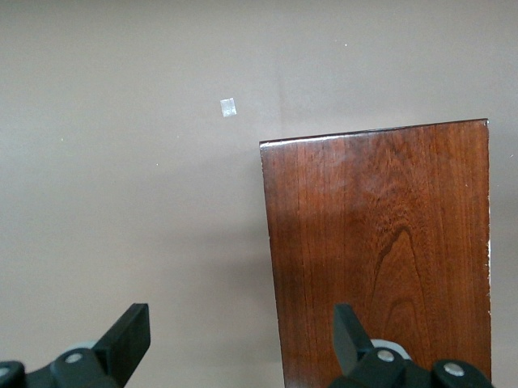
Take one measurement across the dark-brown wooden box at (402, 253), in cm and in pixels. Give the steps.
Physical span ≈ 25.3 cm
Edge pixels: (272, 261), (489, 248)
Span in pixels = √((489 - 272)² + (261 - 248)²) = 217 px
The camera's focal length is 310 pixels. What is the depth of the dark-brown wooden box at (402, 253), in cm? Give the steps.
Depth = focal length × physical span / span in pixels = 310 × 25.3 / 217 = 36.1 cm
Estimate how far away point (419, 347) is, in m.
0.38
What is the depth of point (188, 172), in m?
0.57
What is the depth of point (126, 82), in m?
0.55
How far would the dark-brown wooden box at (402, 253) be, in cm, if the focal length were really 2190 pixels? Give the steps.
Depth = focal length × physical span / span in pixels = 2190 × 25.3 / 217 = 255.3 cm
